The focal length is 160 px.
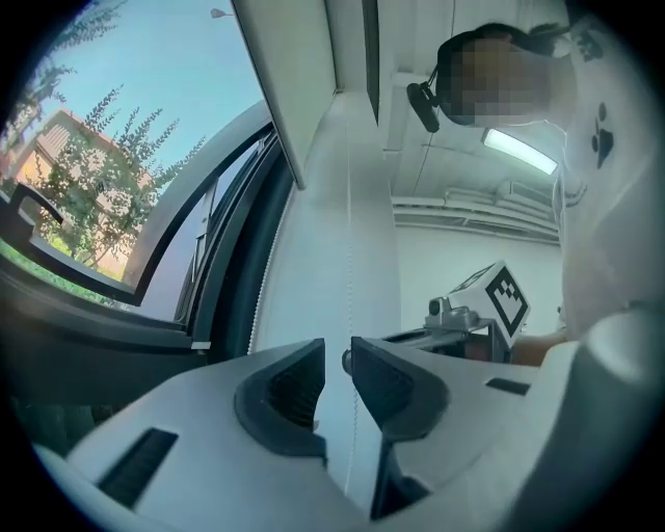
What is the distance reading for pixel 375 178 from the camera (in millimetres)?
316

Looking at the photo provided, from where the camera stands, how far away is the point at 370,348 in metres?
0.091

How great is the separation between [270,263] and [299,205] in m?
0.141

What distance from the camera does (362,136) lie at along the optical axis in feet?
1.319

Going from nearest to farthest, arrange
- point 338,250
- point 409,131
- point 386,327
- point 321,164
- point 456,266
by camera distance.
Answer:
point 386,327 < point 338,250 < point 321,164 < point 409,131 < point 456,266

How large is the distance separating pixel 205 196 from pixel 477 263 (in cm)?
258.5

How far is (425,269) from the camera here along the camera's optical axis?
5.741ft

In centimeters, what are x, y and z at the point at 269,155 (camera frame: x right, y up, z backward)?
(-14.5, 24.7, -29.8)

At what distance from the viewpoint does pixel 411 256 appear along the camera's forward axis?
1841 mm

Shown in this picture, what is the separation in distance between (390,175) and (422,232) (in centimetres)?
86.5

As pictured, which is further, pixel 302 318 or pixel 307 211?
pixel 307 211

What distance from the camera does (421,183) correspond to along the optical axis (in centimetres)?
168.6

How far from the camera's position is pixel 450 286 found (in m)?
1.619

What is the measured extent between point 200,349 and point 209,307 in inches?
2.69

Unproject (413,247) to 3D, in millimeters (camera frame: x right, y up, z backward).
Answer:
(1010, 212, -1879)

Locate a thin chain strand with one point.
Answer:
(349, 259)

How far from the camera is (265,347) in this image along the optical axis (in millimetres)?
221

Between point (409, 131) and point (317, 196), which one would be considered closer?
point (317, 196)
